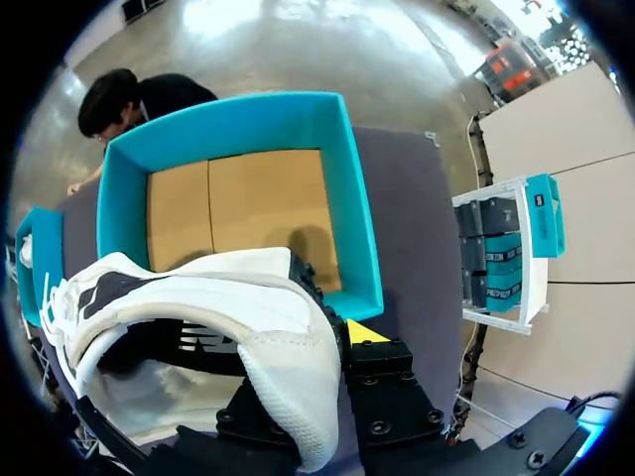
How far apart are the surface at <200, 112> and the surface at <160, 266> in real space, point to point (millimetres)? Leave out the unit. 267
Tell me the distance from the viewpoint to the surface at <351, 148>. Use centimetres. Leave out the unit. 23.7
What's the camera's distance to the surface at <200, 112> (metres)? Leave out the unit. 0.196
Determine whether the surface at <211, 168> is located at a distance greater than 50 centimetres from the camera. no
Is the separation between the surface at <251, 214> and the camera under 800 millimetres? yes
